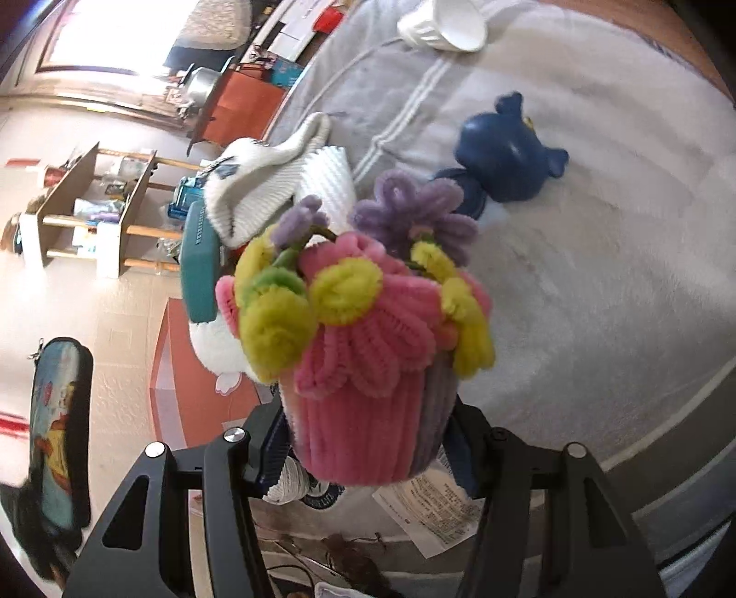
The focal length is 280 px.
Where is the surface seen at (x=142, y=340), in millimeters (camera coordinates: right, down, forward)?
(-579, 91, 578)

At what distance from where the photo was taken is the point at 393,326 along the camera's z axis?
2.57 inches

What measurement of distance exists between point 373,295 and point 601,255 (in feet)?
0.41

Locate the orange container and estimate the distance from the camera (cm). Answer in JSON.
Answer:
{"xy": [202, 405], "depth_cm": 29.0}

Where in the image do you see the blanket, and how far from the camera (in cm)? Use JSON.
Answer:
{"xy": [598, 299], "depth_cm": 10.6}

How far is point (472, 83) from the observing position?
149 millimetres

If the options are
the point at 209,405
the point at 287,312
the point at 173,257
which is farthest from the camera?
the point at 173,257

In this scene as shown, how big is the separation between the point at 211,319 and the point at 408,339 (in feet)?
0.66

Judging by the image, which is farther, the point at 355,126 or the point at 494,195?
the point at 355,126

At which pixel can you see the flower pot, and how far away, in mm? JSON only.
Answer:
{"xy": [368, 368], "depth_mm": 65}

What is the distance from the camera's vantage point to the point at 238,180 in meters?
0.21

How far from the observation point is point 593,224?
0.344ft

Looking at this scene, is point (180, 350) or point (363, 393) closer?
point (363, 393)

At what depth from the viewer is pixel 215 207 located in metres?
0.21

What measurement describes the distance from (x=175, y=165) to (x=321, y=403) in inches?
49.84

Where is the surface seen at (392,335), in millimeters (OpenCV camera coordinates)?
(7, 7, 65)

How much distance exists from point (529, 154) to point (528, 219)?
0.04 m

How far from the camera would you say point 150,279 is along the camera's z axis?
27.51 inches

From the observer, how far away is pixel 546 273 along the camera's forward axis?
127 millimetres

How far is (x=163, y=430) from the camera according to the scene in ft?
1.53
